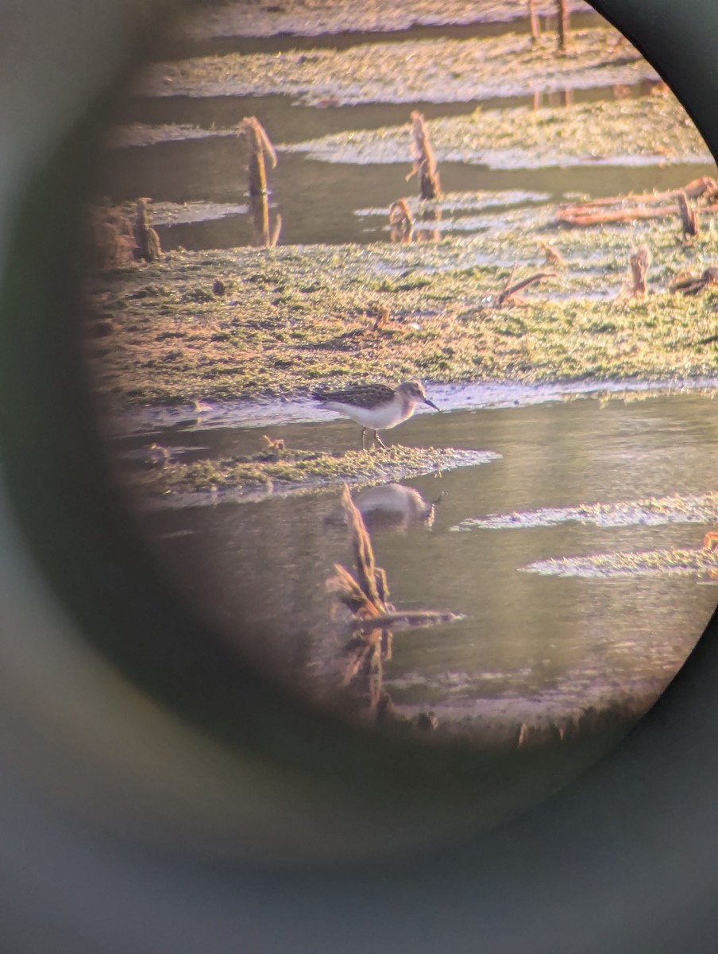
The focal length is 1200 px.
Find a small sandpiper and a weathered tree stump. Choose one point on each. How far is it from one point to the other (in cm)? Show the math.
Small sandpiper: pixel (376, 405), depth ≈ 144.1 cm
Weathered tree stump: pixel (423, 159), depth ≈ 143.3 cm
Offset across the image ≈ 29.6 cm
Depth offset = 144.1 - 143.3 = 0.8 cm
Total distance = √(offset across the image² + depth offset²) = √(29.6² + 0.8²) = 29.6 cm
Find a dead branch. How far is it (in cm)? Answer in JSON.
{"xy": [636, 204], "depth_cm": 144.9}
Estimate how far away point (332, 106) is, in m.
1.424
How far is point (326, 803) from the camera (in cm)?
143.8
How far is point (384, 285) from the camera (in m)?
1.443
